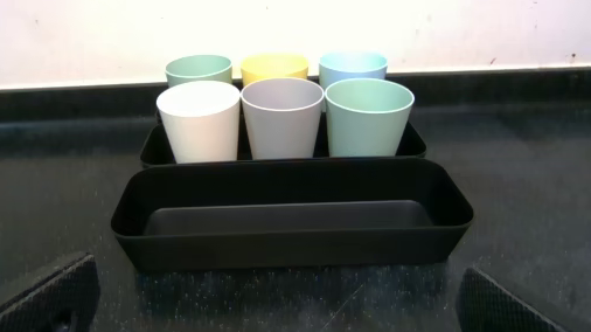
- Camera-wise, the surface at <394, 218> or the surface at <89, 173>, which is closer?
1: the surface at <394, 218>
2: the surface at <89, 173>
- 1
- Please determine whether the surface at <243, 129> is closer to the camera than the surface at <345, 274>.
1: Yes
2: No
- 2
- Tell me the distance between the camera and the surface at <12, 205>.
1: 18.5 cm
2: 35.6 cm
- 2
